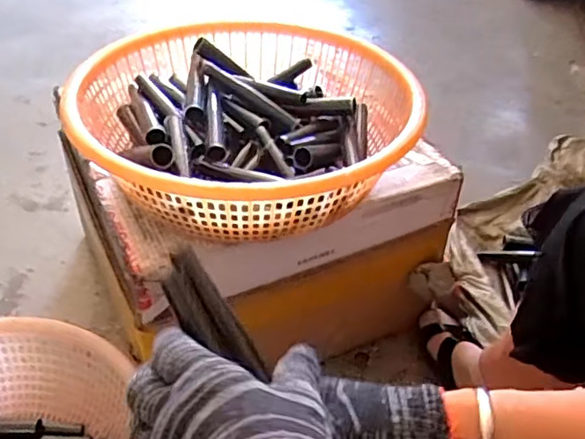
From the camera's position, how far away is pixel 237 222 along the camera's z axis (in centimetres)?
59.7

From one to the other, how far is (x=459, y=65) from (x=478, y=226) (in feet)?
2.26

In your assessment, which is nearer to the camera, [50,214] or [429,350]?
[429,350]

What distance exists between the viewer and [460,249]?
40.24 inches

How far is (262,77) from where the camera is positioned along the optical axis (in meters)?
0.87

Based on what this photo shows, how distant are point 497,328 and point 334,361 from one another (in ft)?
0.79

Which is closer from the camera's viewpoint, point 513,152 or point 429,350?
point 429,350

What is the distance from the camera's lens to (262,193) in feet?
1.77

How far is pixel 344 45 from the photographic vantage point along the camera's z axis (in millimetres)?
808

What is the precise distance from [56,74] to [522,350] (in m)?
1.29

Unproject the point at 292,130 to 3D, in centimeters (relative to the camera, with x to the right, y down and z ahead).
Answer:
(-0.1, -11.0, 73.6)

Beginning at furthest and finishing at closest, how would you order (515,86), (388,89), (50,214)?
1. (515,86)
2. (50,214)
3. (388,89)

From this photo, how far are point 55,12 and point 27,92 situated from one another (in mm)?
375

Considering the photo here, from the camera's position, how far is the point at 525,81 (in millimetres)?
1612

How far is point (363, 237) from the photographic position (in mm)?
762

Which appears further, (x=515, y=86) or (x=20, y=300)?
(x=515, y=86)

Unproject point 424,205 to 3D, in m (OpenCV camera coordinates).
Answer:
(0.174, -0.018, 0.783)

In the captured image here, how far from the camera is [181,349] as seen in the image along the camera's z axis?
11.86 inches

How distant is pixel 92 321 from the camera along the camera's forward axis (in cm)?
94.4

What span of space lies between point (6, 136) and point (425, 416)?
3.958ft

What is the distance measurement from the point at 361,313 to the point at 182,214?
0.36 metres

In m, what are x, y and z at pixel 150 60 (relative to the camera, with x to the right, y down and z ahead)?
(-0.200, -0.223, 0.831)

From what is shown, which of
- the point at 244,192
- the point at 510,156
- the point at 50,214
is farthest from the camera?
the point at 510,156
